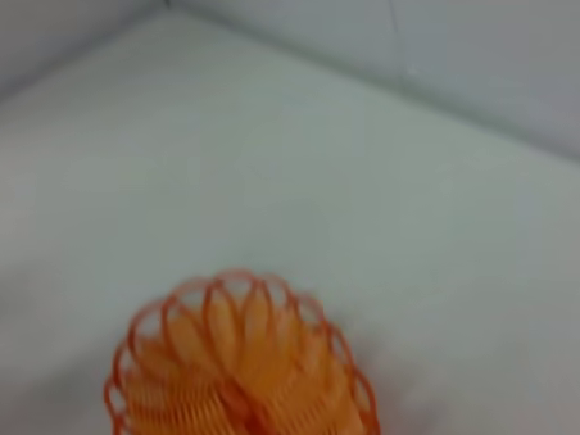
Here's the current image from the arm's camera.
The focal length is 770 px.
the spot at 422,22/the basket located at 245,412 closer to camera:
basket located at 245,412
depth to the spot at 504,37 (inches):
20.0
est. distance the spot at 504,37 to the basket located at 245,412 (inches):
11.4
